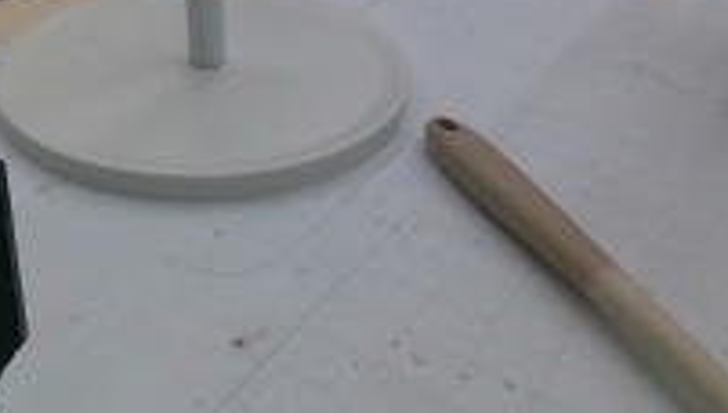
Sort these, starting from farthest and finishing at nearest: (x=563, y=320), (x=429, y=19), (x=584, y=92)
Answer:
(x=429, y=19)
(x=584, y=92)
(x=563, y=320)

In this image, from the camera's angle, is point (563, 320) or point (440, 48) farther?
point (440, 48)

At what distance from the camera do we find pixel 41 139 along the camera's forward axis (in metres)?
0.327

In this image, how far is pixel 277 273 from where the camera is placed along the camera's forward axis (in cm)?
29.3

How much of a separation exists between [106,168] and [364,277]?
0.115m

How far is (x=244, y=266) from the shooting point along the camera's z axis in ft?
0.964

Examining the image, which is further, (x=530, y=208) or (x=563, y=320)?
(x=530, y=208)

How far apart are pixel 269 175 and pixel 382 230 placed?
5.2cm

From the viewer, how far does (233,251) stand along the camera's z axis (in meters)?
0.301

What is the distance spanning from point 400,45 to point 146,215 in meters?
0.205

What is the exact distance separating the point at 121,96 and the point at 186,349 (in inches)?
6.04

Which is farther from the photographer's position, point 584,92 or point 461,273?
point 584,92

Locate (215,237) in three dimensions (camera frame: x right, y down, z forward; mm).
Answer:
(-58, 12, 306)

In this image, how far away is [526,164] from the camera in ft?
1.206

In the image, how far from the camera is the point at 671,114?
419 mm

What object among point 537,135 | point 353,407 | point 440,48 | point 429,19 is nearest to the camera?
point 353,407

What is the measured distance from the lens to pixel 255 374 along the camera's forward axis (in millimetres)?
254

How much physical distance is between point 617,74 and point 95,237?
30.4 centimetres

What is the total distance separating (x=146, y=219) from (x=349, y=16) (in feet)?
0.674

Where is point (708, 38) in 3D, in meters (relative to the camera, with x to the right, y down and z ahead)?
(0.218, -0.108, 0.506)

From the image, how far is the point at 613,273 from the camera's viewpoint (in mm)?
287

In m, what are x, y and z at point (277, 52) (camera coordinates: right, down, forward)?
(-0.047, -0.082, 0.413)

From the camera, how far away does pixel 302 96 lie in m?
0.378
